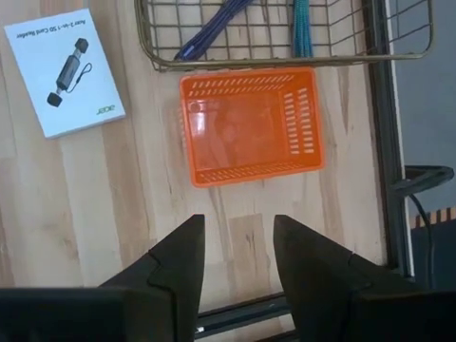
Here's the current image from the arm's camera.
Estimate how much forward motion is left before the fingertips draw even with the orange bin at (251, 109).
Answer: The orange bin at (251, 109): 0.289 m.
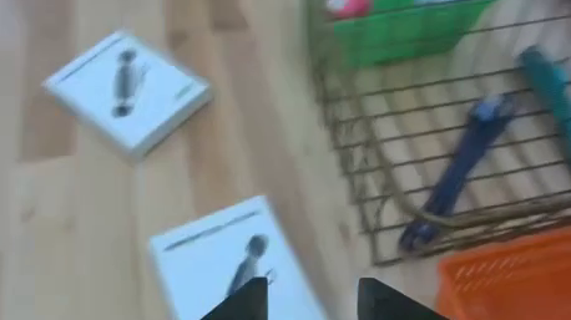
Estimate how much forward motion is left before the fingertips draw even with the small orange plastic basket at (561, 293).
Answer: The small orange plastic basket at (561, 293): 0.133 m.
